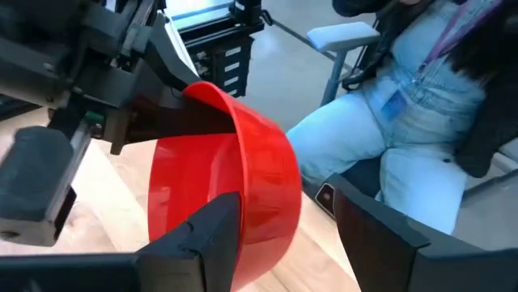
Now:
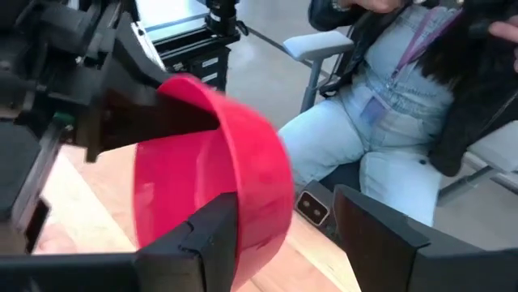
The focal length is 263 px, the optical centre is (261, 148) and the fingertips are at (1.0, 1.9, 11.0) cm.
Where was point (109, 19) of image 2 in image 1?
[142, 16]
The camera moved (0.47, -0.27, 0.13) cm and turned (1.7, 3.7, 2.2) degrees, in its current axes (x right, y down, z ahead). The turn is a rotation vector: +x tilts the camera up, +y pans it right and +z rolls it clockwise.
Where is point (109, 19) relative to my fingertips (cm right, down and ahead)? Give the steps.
Match in image 1: (142, 16)
Lens distortion: small
With the camera's turn undone = (142, 16) rotated by (-1.7, -3.7, -2.2) degrees = (118, 27)
Parallax in x = 118 - 109 = 9 px, too small to triangulate
Depth by eye ≈ 17.0 cm
Right of the camera ≈ -9.9 cm
Down from the camera ≈ -8.5 cm
Offset = (right, down, depth) - fingertips = (-9.9, -8.5, 17.0) - (1.0, 1.9, 11.0) = (-10.9, -10.4, 6.0) cm
Between the fingers? no
